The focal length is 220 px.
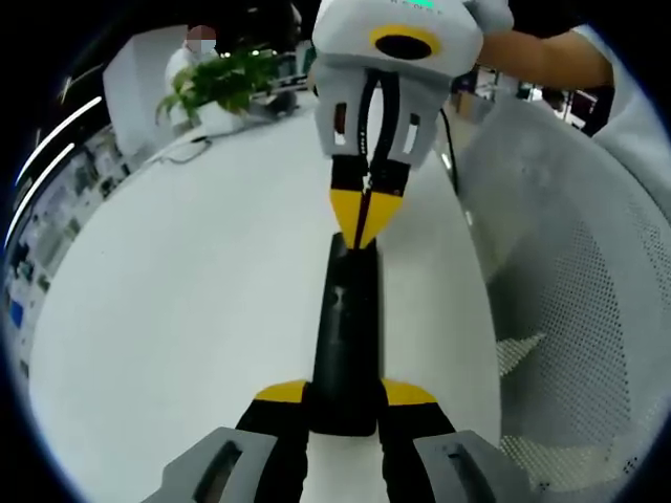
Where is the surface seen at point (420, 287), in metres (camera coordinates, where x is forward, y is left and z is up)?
(0.165, -0.057, -0.014)

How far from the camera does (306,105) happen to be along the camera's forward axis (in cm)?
69.2

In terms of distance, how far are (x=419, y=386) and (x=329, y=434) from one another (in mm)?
62

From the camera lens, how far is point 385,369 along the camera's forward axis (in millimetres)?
129

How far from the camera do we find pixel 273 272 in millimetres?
180

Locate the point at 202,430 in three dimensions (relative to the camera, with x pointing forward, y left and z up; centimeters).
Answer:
(9.9, 10.0, -11.1)

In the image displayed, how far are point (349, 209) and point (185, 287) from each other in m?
0.172

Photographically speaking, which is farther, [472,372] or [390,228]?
[390,228]

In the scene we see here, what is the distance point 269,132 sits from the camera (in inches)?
18.04

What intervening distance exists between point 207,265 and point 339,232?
135mm

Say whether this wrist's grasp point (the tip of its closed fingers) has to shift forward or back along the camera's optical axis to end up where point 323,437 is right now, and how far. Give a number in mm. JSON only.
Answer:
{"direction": "back", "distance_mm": 21}

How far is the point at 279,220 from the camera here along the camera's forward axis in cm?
22.2

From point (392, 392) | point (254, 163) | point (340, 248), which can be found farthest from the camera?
point (254, 163)

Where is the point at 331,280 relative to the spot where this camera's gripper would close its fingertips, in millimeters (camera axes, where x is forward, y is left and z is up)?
(33, 8, 43)

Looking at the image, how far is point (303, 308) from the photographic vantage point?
158mm

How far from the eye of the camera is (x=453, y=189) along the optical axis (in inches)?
10.03

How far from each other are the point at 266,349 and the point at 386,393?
8.9cm

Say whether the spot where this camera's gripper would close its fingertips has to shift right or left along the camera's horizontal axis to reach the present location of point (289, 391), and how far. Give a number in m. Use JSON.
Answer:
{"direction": "left", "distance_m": 0.024}

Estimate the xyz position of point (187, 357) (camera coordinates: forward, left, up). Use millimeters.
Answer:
(132, 126, -69)

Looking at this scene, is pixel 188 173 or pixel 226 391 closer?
pixel 226 391

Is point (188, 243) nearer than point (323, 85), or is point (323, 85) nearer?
point (323, 85)

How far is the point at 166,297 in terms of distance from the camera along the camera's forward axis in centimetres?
16.7

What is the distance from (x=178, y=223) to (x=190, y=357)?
0.208 meters

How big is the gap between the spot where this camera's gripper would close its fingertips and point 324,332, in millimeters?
19

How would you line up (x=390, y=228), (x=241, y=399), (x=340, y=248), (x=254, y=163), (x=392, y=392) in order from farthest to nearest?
(x=254, y=163) > (x=390, y=228) > (x=340, y=248) > (x=241, y=399) > (x=392, y=392)

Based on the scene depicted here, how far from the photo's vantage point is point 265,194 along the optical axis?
25.9cm

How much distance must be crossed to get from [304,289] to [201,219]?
0.626 feet
